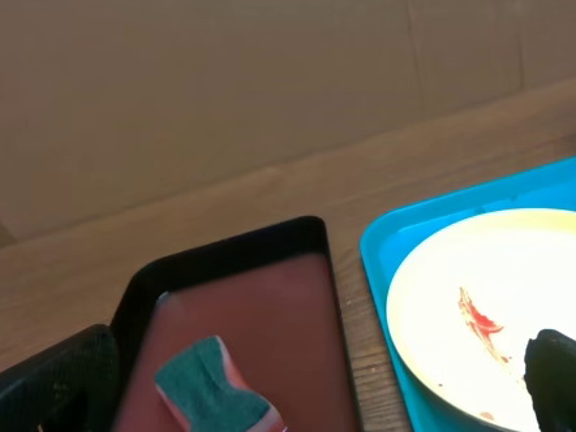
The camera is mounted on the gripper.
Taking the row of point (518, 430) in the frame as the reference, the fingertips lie above it.
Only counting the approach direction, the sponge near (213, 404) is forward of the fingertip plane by 10.7 cm.
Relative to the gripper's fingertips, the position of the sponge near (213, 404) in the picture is lower.
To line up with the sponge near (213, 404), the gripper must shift left.
